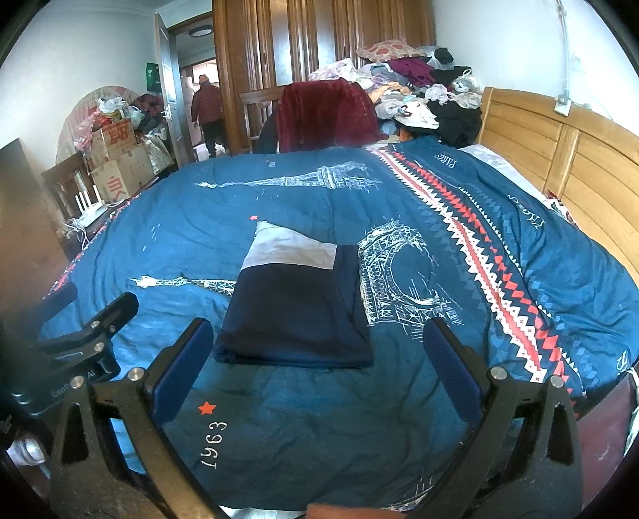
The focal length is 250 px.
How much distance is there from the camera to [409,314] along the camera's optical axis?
43.6 cm

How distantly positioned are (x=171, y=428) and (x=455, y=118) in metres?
1.76

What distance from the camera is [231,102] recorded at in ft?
6.05

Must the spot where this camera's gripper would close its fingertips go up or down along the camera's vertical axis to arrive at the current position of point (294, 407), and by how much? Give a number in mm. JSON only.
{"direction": "down", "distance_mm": 189}

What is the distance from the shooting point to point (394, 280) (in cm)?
51.1

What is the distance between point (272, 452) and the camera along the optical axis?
256 millimetres

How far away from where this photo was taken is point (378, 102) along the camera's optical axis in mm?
1445

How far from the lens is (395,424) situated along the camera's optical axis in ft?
0.92

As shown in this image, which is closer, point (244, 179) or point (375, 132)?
point (244, 179)

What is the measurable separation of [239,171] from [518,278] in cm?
120.8

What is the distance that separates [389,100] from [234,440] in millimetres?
1869

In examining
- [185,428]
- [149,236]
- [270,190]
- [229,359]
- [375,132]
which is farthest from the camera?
[375,132]

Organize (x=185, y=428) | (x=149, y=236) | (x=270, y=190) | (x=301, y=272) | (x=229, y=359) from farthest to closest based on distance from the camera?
(x=270, y=190) → (x=149, y=236) → (x=301, y=272) → (x=229, y=359) → (x=185, y=428)

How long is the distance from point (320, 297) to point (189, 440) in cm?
35.0

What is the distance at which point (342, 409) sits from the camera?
0.31m

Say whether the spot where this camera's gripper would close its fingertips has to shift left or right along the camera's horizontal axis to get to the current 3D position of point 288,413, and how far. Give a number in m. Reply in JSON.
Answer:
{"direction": "left", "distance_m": 0.041}

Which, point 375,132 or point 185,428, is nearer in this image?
point 185,428

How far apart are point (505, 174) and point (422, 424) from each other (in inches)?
40.76

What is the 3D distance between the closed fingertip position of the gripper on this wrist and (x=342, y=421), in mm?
263

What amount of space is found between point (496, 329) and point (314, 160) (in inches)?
43.56

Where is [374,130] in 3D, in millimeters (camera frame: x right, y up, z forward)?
(393, 833, 1464)

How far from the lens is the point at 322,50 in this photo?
160.9cm

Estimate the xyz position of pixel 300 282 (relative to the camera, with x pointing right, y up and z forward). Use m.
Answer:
(-0.031, -0.054, 0.492)

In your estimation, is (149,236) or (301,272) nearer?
(301,272)

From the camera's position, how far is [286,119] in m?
1.51

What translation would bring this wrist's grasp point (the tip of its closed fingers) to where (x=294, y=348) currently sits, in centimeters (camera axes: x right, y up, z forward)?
(-3.7, -11.5, 25.3)

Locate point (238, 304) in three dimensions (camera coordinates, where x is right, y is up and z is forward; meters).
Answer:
(-0.151, -0.096, 0.458)
